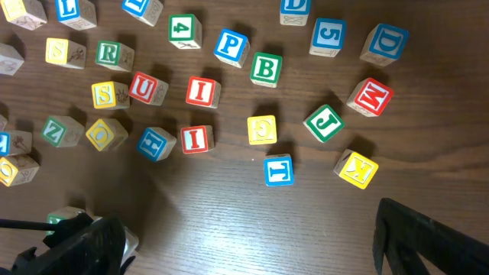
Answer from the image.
The distance from the fingertips to the green-edged cube at 325,123 is 19 cm.
In this image, the yellow-faced cube at 262,125 sits on the gripper's right.
